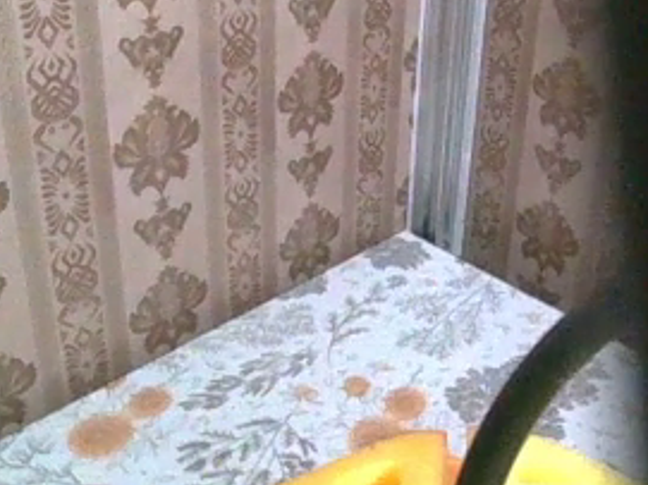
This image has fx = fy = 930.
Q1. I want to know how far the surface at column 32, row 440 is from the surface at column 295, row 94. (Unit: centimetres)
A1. 30.2 centimetres

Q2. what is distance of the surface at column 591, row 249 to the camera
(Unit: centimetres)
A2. 78.9 centimetres

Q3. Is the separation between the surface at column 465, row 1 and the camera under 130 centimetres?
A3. yes

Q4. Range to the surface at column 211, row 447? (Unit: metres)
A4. 0.636 metres

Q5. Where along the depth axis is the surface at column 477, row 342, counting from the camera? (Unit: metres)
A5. 0.727 metres

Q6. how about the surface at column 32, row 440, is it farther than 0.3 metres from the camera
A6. yes

